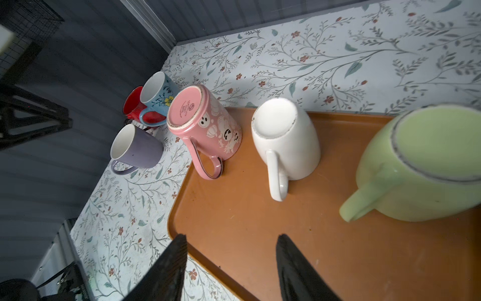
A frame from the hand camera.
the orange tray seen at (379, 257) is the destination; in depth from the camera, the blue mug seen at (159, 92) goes closer
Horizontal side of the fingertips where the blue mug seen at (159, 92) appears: left
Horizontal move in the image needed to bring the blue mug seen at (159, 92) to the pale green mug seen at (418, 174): right.
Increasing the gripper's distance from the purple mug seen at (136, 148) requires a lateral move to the right.
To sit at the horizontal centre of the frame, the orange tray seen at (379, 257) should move left.
